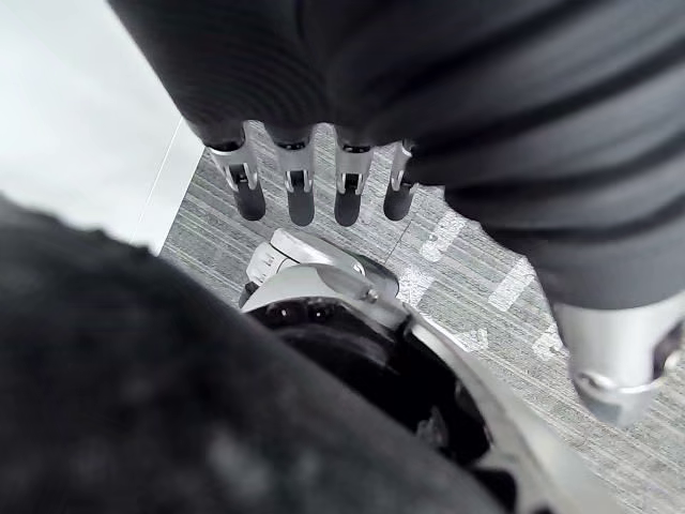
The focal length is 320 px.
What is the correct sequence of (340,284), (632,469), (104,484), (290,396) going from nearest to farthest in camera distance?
(104,484), (290,396), (340,284), (632,469)

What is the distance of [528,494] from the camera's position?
5.5cm

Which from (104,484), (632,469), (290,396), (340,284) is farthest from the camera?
(632,469)

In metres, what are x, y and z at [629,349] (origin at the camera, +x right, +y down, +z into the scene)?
(0.067, 0.021, 0.078)

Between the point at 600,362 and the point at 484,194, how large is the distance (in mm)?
58

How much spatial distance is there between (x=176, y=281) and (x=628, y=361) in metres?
0.113

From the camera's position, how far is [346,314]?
10.9 centimetres

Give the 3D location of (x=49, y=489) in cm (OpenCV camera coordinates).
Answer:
(-3.7, 2.7, 3.8)

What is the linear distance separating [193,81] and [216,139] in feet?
0.123

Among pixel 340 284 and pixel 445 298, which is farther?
pixel 445 298

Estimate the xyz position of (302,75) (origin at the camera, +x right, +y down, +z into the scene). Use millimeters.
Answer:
(-11, -40, 69)

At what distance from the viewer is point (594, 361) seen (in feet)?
0.279

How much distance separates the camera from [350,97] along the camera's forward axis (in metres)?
0.067

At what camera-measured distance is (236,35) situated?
0.062 meters

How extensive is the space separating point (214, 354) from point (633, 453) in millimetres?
1145

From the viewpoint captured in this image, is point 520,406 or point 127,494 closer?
point 127,494

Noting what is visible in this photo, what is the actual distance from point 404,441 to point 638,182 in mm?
61

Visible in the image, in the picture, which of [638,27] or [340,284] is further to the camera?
[340,284]

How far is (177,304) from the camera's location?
0.229 ft

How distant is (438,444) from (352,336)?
3.9cm

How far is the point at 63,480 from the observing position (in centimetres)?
3.8

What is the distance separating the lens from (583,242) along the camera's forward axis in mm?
62

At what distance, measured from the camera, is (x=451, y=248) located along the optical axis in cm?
83.2
